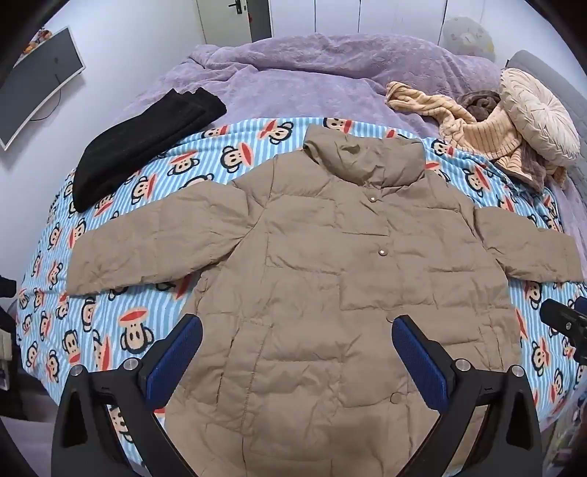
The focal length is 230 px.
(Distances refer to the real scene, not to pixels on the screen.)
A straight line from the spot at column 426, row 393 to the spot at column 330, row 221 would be 11.9 inches long.
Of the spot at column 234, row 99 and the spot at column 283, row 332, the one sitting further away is the spot at column 234, row 99.
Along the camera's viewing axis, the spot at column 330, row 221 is 13.7 inches out.
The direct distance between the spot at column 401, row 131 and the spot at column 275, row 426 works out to 25.6 inches.
